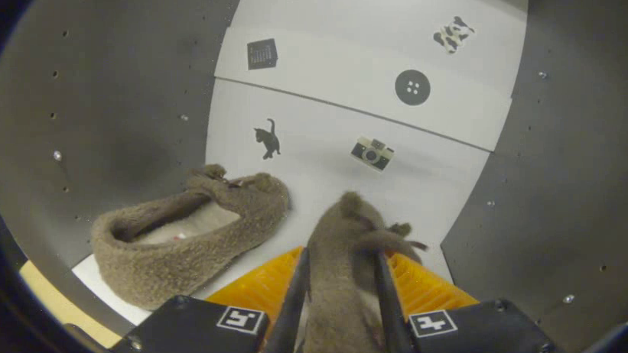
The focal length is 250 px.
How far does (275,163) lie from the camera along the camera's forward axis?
29.8cm

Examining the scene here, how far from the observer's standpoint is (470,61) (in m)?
0.199

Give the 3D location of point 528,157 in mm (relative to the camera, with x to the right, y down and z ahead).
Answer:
(190, -15, 162)

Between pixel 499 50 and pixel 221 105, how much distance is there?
0.337 meters

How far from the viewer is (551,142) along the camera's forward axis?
0.131 metres

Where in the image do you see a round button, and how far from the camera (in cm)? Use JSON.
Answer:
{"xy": [412, 87], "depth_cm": 22.7}

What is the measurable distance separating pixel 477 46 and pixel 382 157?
0.181 metres

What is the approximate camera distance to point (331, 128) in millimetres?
265

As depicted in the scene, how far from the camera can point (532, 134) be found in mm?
161

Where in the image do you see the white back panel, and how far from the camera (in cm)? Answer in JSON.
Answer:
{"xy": [366, 72], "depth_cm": 23.3}

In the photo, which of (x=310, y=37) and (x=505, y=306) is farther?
(x=310, y=37)

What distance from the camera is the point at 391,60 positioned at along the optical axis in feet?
0.727

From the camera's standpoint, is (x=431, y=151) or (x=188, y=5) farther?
(x=431, y=151)

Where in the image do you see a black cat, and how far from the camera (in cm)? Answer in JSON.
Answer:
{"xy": [267, 138], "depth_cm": 28.8}

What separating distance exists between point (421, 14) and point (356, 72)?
0.351ft

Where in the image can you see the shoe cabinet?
(106, 72)

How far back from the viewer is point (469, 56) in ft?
0.649

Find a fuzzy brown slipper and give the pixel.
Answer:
(340,303)

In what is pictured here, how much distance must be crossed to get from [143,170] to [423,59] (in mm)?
313

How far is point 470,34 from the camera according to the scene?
0.187 metres

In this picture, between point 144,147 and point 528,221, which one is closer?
point 528,221

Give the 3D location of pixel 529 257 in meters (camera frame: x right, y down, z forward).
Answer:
(0.160, 0.076, 0.128)
